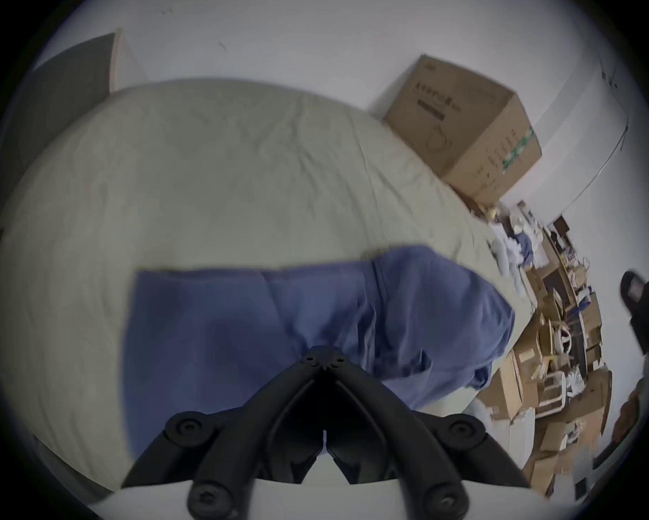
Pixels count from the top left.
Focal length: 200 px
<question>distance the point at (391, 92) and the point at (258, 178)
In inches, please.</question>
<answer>42.8 inches</answer>
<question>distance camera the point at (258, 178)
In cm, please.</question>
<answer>24.3 centimeters</answer>
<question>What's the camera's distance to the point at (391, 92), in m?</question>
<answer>0.800 meters</answer>
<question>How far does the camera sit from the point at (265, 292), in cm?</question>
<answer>15.7 centimeters</answer>
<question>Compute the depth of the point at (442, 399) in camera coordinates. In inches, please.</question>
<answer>6.6 inches</answer>
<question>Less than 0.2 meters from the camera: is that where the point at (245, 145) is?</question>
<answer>no</answer>
